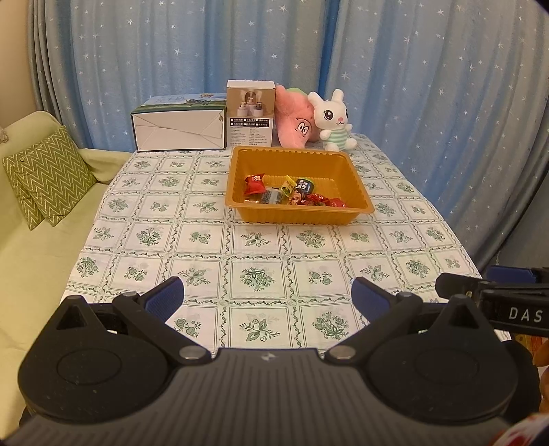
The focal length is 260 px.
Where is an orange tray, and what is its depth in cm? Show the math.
Location: (359, 187)
Edge pixels: (227, 183), (365, 188)
Size in the image = sqrt((365 - 227)**2 + (188 - 183)**2) = 138 px
Actual size ~ 26.9 cm
Distance from the camera = focal length * actual size / size in the image = 260 * 26.9 / 138 = 50.7 cm
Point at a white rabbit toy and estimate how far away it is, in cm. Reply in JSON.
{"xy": [333, 122], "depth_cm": 66.1}
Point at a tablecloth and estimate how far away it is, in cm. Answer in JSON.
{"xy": [254, 278], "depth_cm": 38.7}
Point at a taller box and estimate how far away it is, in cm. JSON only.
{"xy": [250, 115], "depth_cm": 66.0}
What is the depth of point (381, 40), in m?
0.667
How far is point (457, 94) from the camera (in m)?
0.698
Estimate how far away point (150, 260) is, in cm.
39.2
